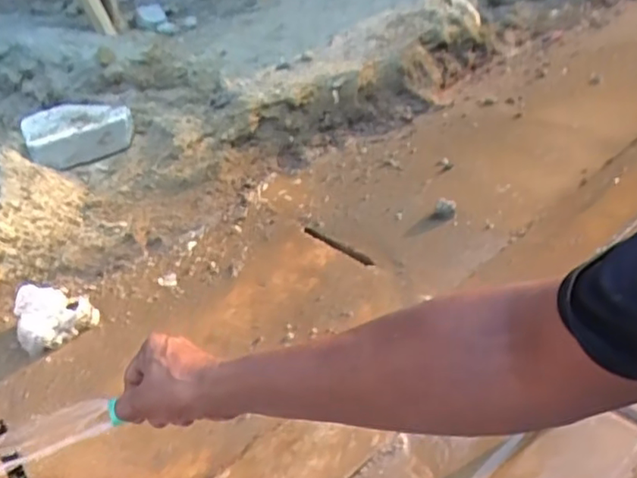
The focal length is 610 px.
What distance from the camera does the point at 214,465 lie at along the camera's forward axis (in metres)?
0.742

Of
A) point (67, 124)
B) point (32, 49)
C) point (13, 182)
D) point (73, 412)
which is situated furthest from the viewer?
point (32, 49)

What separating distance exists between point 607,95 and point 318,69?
23.13 inches

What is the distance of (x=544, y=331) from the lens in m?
0.333

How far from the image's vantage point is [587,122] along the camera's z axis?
1141 mm

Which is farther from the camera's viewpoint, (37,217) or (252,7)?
(252,7)

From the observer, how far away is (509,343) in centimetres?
34.9

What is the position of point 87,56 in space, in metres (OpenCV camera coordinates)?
(-0.545, -0.430, 1.429)

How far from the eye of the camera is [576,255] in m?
0.907

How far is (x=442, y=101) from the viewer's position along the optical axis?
1.306 metres

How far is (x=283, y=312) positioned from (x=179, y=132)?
20.59 inches

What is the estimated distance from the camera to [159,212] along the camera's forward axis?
116.2cm

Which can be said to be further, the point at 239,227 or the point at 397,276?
the point at 239,227

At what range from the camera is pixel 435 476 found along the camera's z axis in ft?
2.191

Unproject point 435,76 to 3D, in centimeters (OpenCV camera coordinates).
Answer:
(25.1, -34.9, 130.0)

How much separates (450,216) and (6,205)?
785 mm

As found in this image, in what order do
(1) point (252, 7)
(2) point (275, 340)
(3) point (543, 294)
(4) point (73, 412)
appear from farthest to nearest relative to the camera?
1. (1) point (252, 7)
2. (2) point (275, 340)
3. (4) point (73, 412)
4. (3) point (543, 294)

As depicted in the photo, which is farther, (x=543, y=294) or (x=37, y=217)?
(x=37, y=217)

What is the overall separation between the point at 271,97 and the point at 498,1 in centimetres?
53.5

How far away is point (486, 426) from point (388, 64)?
1.036 metres

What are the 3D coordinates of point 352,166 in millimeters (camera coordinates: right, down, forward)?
(68, -145, 1216)

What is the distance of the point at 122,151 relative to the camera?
1272mm

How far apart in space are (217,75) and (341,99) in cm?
29.9
